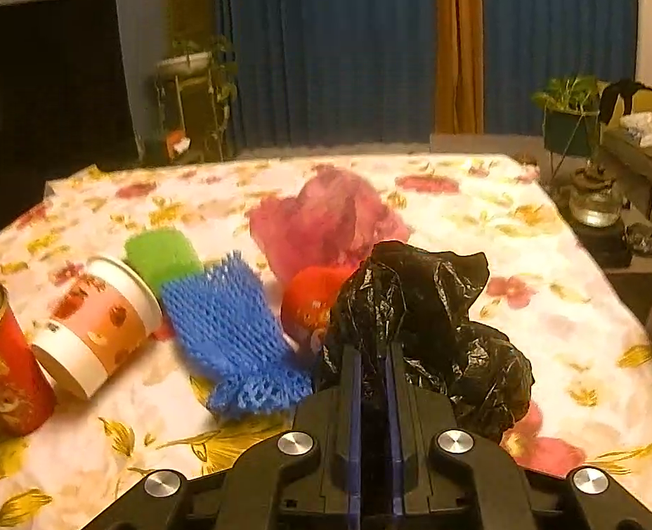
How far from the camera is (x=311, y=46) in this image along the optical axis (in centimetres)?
296.4

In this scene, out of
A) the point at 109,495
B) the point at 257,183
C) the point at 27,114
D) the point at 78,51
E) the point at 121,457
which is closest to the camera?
the point at 109,495

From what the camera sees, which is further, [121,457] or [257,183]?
[257,183]

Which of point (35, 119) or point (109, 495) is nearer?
point (109, 495)

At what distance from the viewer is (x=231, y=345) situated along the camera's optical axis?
0.920 feet

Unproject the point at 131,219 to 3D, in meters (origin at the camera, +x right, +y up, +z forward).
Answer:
(-0.252, 0.056, 0.518)

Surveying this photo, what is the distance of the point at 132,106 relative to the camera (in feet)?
6.68

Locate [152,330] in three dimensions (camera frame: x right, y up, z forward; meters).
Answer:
(-0.125, -0.047, 0.293)

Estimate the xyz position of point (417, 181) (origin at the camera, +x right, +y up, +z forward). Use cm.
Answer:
(11.4, 10.5, 53.1)

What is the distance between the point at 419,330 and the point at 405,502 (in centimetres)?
6.4

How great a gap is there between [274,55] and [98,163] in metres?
1.88

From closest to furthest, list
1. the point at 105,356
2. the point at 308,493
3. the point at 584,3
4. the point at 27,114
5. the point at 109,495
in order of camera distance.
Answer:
the point at 308,493, the point at 109,495, the point at 105,356, the point at 27,114, the point at 584,3

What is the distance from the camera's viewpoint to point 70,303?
249mm

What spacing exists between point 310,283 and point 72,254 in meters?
0.35

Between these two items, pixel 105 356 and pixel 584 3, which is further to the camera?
pixel 584 3

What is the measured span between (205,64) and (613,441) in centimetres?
239.2

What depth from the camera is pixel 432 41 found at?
9.160 ft

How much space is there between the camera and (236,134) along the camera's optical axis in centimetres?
338.0

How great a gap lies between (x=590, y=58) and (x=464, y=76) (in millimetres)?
1020

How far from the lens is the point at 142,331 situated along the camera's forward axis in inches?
11.04

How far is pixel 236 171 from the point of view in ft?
2.08

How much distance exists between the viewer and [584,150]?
3.831ft

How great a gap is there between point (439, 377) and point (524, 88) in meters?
3.32
